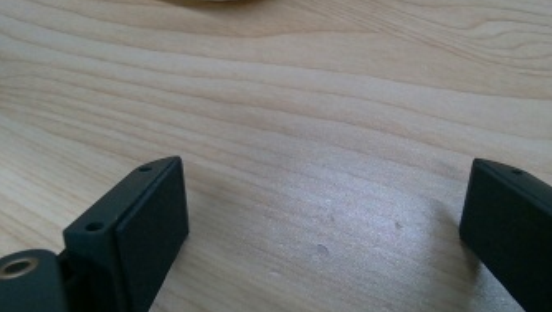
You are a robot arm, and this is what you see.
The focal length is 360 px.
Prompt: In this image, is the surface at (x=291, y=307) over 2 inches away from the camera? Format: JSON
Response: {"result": true}

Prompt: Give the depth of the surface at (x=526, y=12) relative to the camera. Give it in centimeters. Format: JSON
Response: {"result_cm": 14.0}

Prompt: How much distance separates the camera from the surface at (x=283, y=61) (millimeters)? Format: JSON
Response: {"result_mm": 130}

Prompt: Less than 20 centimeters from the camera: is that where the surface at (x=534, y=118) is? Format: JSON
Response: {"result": true}

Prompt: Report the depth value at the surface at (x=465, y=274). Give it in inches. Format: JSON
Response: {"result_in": 3.6}

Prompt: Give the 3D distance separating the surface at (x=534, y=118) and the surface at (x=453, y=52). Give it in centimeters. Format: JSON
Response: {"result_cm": 3.6}

